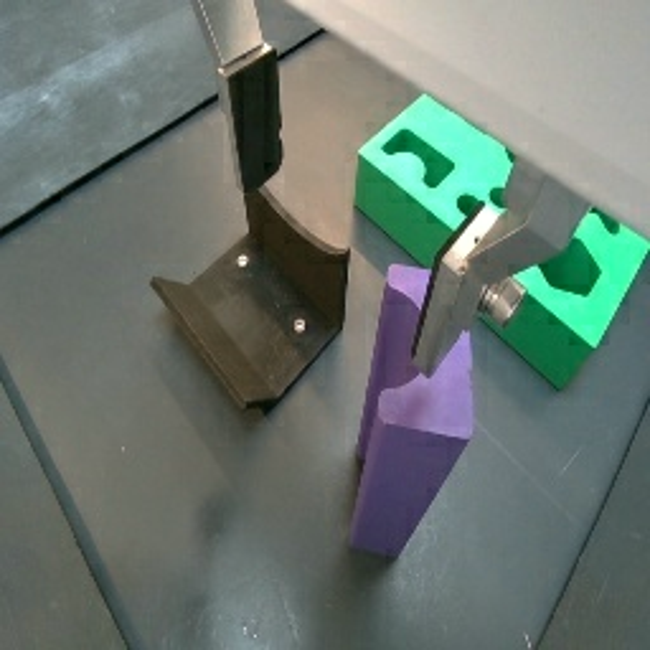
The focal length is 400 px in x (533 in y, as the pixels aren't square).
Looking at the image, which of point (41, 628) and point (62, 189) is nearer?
point (41, 628)

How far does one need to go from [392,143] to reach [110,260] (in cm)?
28.3

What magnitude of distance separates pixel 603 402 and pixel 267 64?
12.77 inches

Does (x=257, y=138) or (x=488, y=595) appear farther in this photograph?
(x=488, y=595)

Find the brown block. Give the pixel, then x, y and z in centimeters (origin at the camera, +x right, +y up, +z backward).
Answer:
(257, 313), at (-5.1, 0.7, -34.1)

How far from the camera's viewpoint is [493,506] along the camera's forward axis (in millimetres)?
279

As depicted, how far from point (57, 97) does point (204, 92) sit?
15.4cm

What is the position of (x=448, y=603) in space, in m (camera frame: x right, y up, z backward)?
(0.084, -0.134, -0.252)

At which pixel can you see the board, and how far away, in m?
[473,153], 0.370 m

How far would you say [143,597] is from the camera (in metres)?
0.252

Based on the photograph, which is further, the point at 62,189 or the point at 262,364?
the point at 62,189

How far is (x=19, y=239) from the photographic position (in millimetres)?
383

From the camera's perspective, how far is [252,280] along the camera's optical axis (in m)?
0.356

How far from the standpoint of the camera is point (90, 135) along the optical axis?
41.8 centimetres

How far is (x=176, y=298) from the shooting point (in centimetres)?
31.6

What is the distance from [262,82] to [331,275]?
0.172 metres

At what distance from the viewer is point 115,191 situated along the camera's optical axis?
0.414 m

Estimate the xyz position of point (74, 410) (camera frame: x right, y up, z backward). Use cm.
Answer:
(-19.0, -5.0, -30.7)

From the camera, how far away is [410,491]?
0.183m
